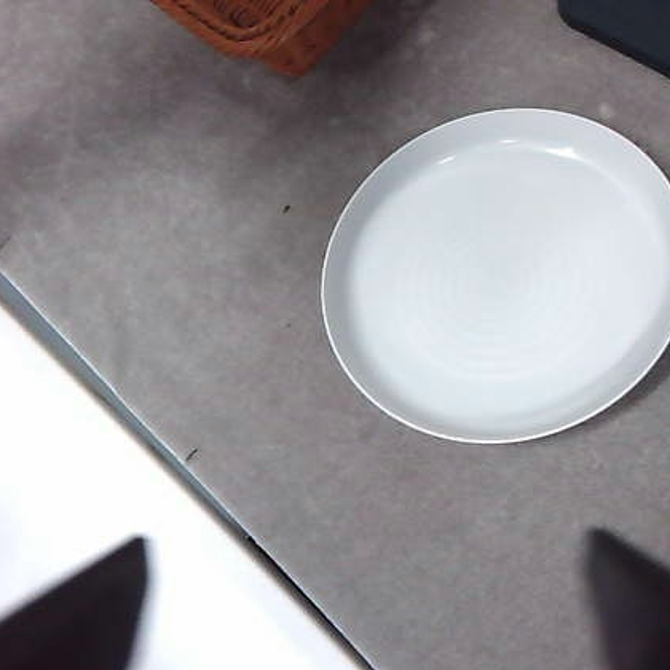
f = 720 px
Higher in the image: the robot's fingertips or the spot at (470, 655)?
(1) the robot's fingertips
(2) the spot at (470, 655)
1
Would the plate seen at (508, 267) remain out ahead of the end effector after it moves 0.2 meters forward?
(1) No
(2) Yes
2
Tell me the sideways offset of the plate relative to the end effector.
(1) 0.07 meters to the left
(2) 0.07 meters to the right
2
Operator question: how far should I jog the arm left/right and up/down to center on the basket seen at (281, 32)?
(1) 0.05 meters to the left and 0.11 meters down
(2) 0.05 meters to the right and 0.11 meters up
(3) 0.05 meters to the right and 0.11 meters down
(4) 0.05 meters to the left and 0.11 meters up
4
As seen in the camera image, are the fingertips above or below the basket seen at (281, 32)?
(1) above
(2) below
2
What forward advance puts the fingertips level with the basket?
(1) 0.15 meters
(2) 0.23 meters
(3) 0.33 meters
3
